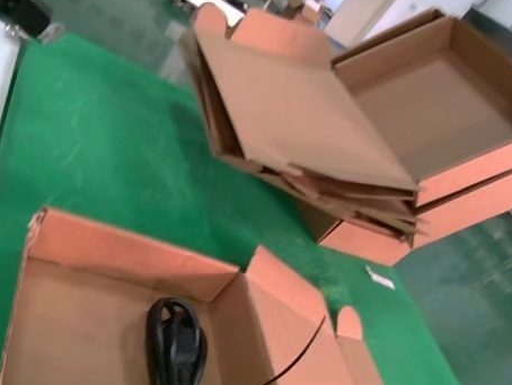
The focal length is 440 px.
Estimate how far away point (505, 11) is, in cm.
614.6
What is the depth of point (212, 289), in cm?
42.2
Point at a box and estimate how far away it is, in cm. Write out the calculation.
Location: (431, 108)
Edges: (367, 240), (370, 39)
Size in the image = sqrt((370 - 367)**2 + (240 - 39)**2) = 201 px
Physical size ~ 31.5 cm
Distance from the camera = focal length * physical size / size in the image = 440 * 31.5 / 201 = 69.0 cm
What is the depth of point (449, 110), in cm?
62.1
